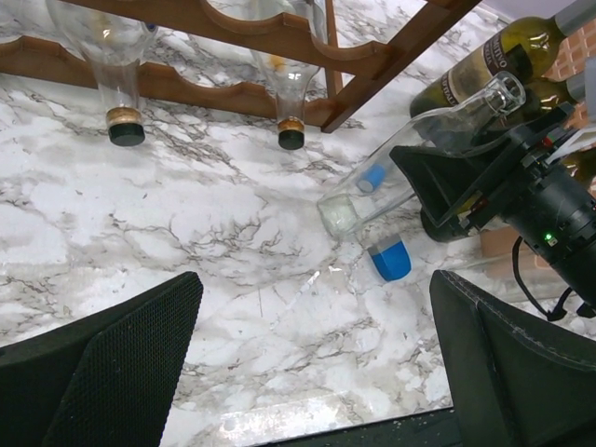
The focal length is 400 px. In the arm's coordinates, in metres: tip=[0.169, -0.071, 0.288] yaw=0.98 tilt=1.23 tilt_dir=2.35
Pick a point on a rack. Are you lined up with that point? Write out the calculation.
Rack: pixel (33, 58)
Going straight down, the gripper lands at: (177, 327)
Gap right in the image: about -0.150 m
Gap up in the image: about 0.218 m
Image right, in the arm's axes = (cos(yaw), sin(yaw)) = (cos(0.98), sin(0.98)) = (0.557, 0.830)
Image up, in the arm's axes = (-sin(yaw), cos(yaw)) = (-0.830, 0.557)
Move = gap right * image right + gap up * image up = -0.150 * (0.557, 0.830) + 0.218 * (-0.830, 0.557) = (-0.264, -0.003) m
Goal = tip + move = (0.169, -0.071) + (-0.264, -0.003) = (-0.095, -0.074) m
Length of the move = sqrt((-0.264)^2 + (-0.003)^2) = 0.264 m
Lined up (within 0.02 m)? 0.264 >= 0.02, so no
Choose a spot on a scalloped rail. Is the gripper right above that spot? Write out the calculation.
Scalloped rail: pixel (279, 34)
Going straight down, the gripper lands at: (177, 327)
Gap right in the image: about 0.033 m
Gap up in the image: about 0.240 m
Image right, in the arm's axes = (cos(yaw), sin(yaw)) = (cos(0.98), sin(0.98)) = (0.557, 0.830)
Image up, in the arm's axes = (-sin(yaw), cos(yaw)) = (-0.830, 0.557)
Move = gap right * image right + gap up * image up = 0.033 * (0.557, 0.830) + 0.240 * (-0.830, 0.557) = (-0.181, 0.161) m
Goal = tip + move = (0.169, -0.071) + (-0.181, 0.161) = (-0.012, 0.090) m
Length of the move = sqrt((-0.181)^2 + 0.161^2) = 0.242 m
Lined up (within 0.02 m)? 0.242 >= 0.02, so no
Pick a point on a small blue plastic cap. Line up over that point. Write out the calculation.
Small blue plastic cap: pixel (389, 255)
Going straight down, the gripper lands at: (177, 327)
Gap right in the image: about 0.237 m
Gap up in the image: about 0.094 m
Image right, in the arm's axes = (cos(yaw), sin(yaw)) = (cos(0.98), sin(0.98)) = (0.557, 0.830)
Image up, in the arm's axes = (-sin(yaw), cos(yaw)) = (-0.830, 0.557)
Move = gap right * image right + gap up * image up = 0.237 * (0.557, 0.830) + 0.094 * (-0.830, 0.557) = (0.054, 0.249) m
Goal = tip + move = (0.169, -0.071) + (0.054, 0.249) = (0.223, 0.178) m
Length of the move = sqrt(0.054^2 + 0.249^2) = 0.255 m
Already lined up (within 0.02 m)? 0.255 >= 0.02, so no
